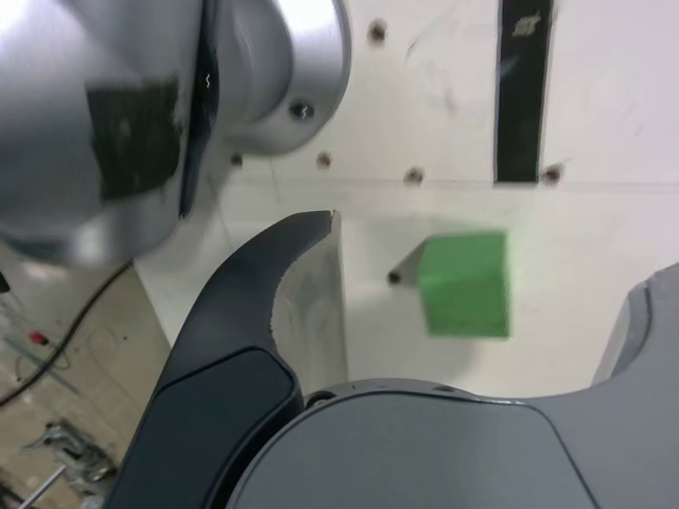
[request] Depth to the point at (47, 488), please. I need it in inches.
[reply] 128
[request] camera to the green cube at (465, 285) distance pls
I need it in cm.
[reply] 19
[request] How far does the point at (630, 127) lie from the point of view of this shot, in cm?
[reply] 17
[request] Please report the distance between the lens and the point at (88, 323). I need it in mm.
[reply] 2147
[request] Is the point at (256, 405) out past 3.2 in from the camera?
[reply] no
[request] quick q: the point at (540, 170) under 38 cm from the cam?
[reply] yes
